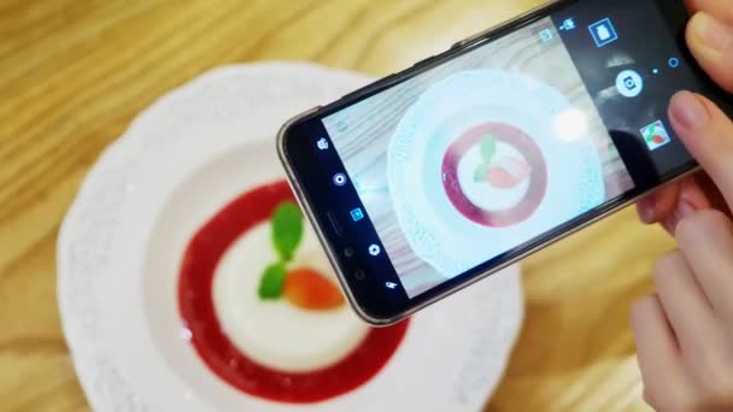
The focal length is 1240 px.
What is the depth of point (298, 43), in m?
0.678
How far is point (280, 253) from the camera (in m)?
0.661
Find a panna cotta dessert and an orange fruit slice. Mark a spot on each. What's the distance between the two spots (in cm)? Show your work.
Panna cotta dessert: at (275, 304), depth ~ 65.7 cm
Orange fruit slice: at (311, 290), depth ~ 65.6 cm
Difference in the image plane ~ 2.1 cm
Depth difference = 65.7 - 65.6 = 0.1 cm
Straight-line distance = sqrt(difference in the image plane**2 + depth difference**2) = sqrt(2.1**2 + 0.1**2) = 2.1 cm
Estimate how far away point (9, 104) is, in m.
0.655
